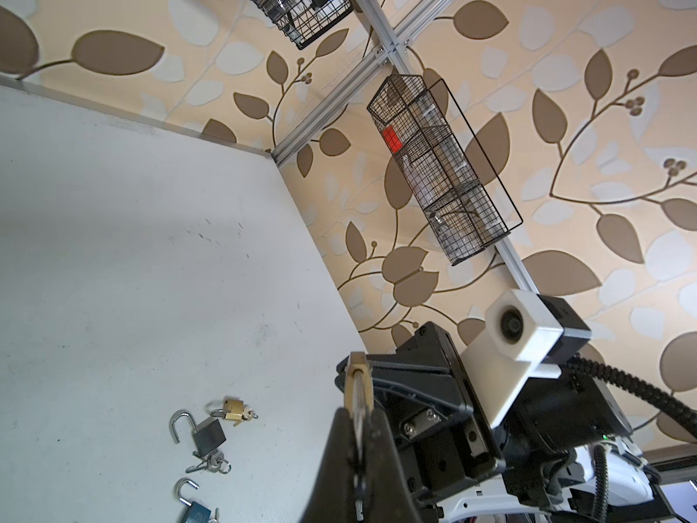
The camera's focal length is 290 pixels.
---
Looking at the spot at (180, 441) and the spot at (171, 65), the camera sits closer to the spot at (180, 441).
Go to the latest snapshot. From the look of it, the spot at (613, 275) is 22.2 inches from the camera.
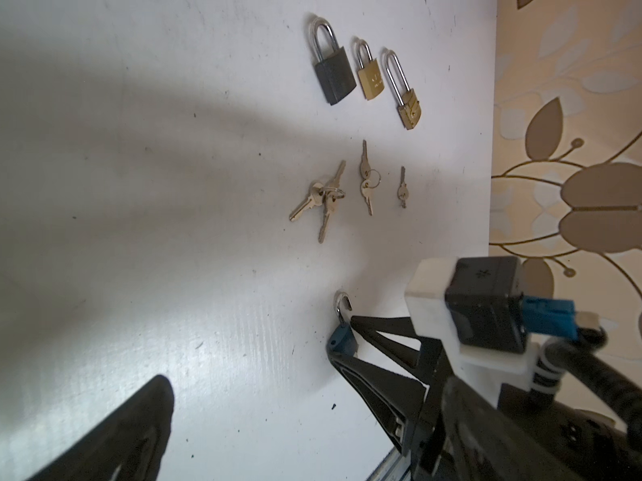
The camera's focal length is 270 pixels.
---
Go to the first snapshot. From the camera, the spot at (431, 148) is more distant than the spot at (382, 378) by 18.7 inches.
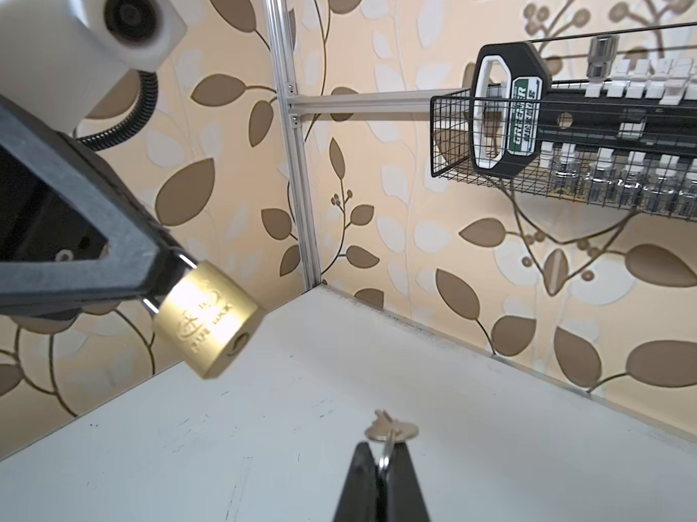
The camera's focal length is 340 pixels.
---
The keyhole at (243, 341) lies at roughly 4.1 inches from the camera.
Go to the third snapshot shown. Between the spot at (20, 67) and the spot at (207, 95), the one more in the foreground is the spot at (20, 67).
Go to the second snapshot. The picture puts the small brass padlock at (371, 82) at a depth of 9.3 inches.
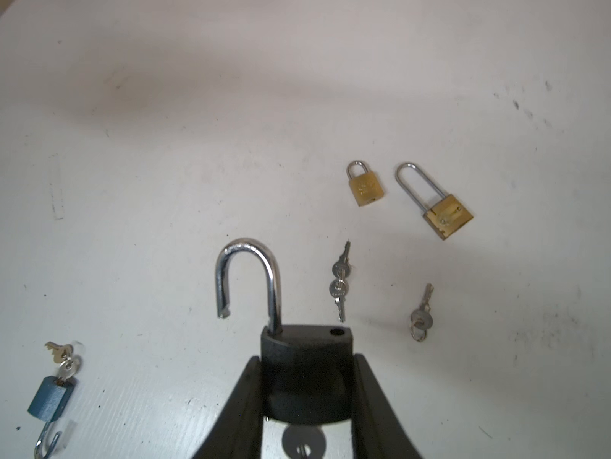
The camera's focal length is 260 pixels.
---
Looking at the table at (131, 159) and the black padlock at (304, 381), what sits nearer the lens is the black padlock.
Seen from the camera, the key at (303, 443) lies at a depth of 2.3 inches.
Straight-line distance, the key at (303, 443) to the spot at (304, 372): 0.8 inches.
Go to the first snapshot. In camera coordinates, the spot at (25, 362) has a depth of 11.6 inches.
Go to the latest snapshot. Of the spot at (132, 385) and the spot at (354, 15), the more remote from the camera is the spot at (354, 15).
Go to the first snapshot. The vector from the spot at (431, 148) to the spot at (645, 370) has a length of 24.0 inches.
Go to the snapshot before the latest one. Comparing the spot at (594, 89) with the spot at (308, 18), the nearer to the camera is the spot at (594, 89).
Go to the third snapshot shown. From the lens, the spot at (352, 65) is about 26.3 inches away.
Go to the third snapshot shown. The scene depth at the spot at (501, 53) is 13.4 inches.
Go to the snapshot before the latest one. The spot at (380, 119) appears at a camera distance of 25.9 inches.
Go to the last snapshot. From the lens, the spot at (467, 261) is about 8.3 inches away.
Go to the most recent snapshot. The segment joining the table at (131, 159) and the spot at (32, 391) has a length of 8.7 inches.
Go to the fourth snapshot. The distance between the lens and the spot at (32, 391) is 9.1 inches.
